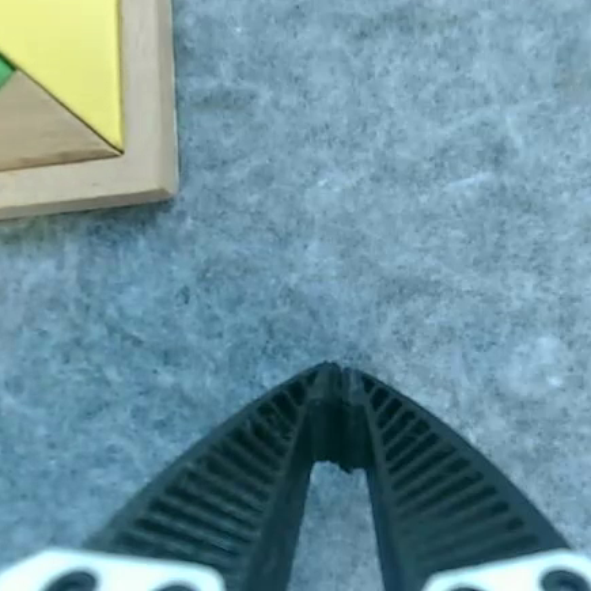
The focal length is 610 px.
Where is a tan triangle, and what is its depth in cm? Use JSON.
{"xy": [25, 129], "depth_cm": 14.5}
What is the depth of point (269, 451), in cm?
9.9
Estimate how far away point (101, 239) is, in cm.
14.8
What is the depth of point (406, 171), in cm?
14.3
